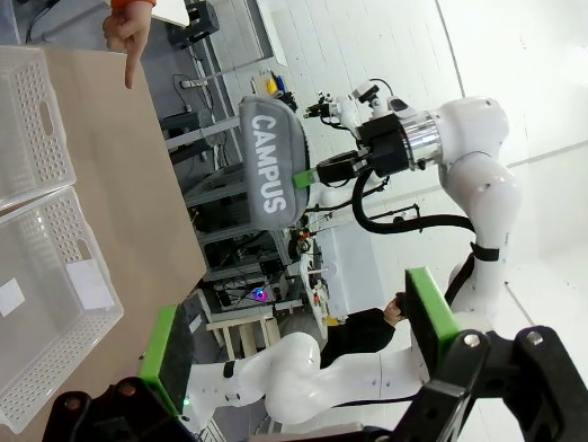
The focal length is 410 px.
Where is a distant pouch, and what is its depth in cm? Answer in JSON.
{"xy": [268, 177], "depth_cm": 61.2}
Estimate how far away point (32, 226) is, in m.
0.52
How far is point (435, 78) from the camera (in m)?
4.05
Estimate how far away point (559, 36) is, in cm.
360.2
